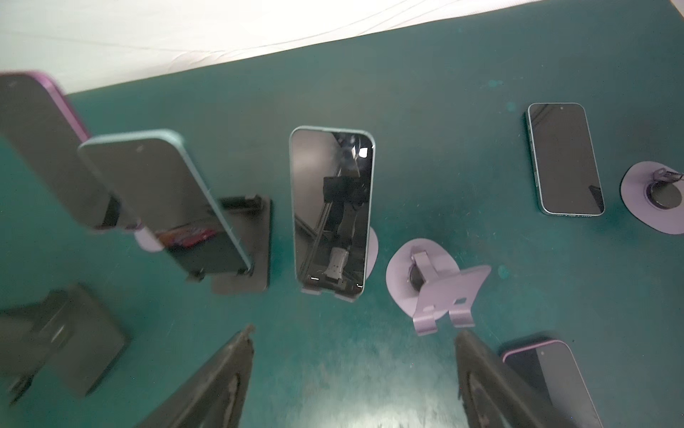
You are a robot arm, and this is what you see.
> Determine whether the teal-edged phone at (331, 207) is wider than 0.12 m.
No.
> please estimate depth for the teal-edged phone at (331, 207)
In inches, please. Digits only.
8.3
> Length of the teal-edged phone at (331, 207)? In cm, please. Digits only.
14.4
